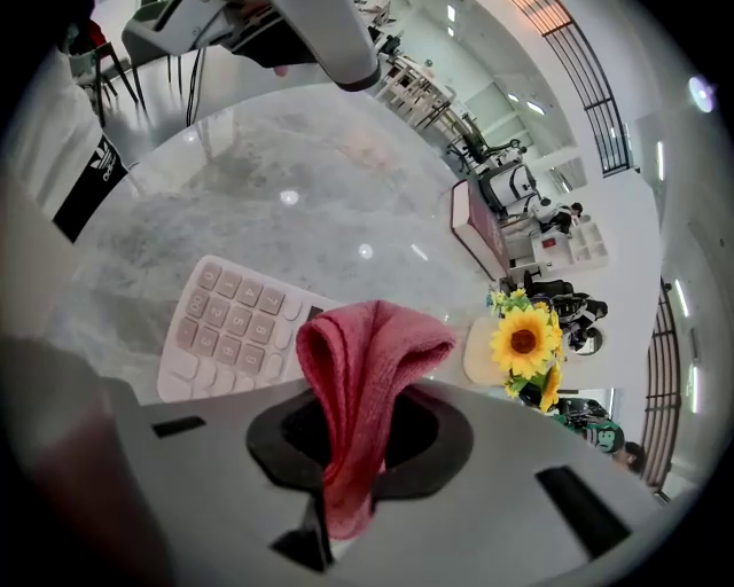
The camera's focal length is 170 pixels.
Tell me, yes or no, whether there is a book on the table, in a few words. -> Yes, there is a book.
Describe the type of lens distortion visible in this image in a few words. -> Strong fisheye distortion with dark corners
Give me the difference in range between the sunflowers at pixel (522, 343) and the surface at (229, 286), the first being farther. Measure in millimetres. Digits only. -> 84
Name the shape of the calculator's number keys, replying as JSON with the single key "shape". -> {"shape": "rounded square"}
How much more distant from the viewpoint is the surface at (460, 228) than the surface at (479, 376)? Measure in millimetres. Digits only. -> 62
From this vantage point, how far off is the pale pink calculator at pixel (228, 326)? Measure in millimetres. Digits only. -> 104
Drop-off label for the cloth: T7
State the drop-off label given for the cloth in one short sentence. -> The drop-off label for the cloth is T7.
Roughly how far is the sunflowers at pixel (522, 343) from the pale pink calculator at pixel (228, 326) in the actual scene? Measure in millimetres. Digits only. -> 343
